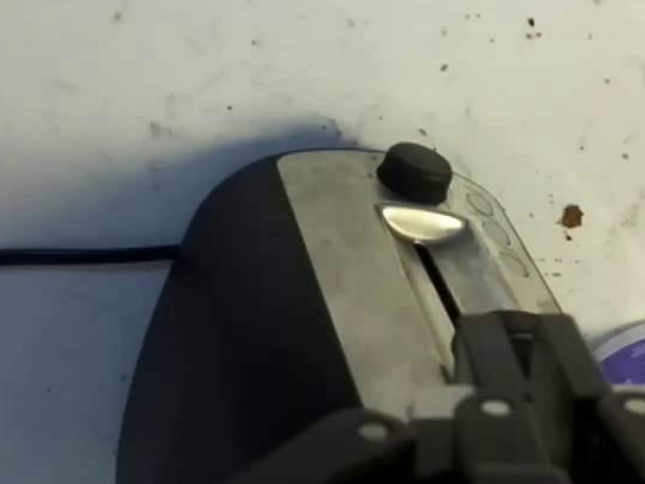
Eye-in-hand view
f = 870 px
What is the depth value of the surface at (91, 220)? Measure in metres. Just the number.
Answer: 0.366
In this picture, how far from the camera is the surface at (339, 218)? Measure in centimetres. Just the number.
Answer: 31.5
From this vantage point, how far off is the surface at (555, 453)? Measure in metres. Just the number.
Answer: 0.146
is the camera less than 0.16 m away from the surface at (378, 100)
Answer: no
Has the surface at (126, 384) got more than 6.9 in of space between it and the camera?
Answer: yes
